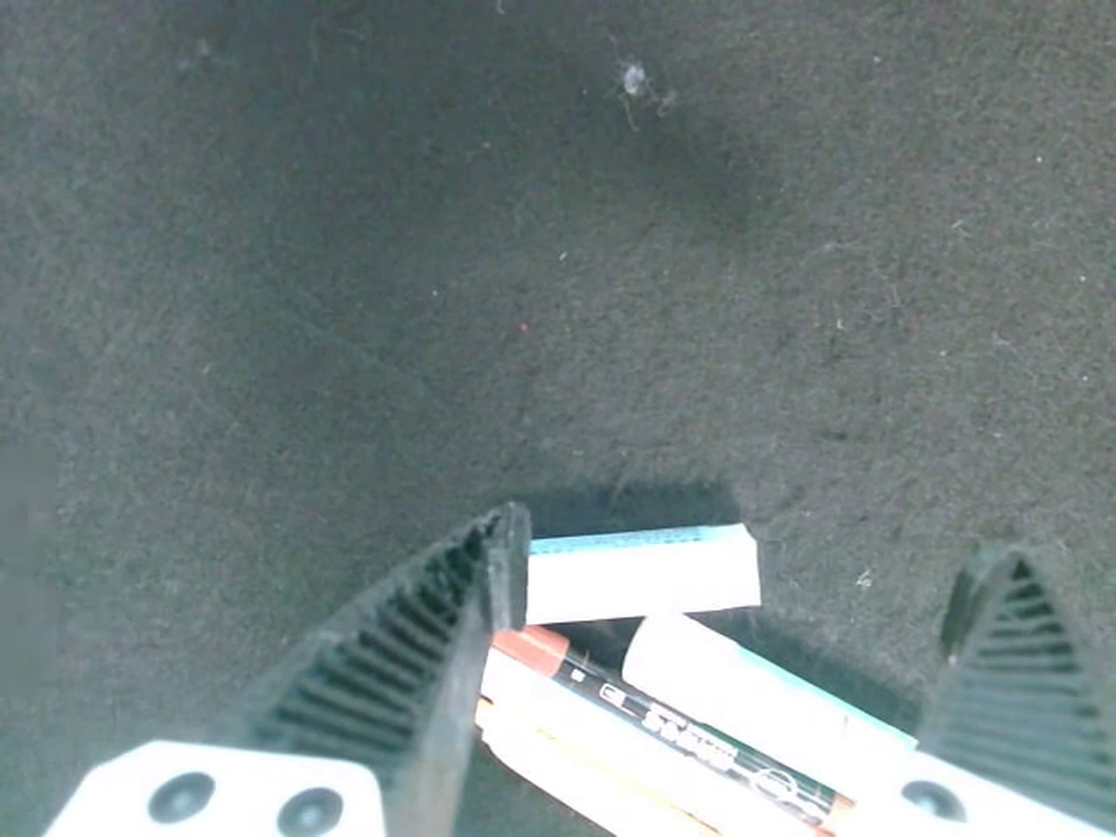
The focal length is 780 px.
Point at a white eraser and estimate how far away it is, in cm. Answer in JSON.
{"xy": [694, 567], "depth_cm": 18.7}
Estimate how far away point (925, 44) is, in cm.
18.5
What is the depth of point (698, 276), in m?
0.192
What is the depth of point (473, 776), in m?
0.204
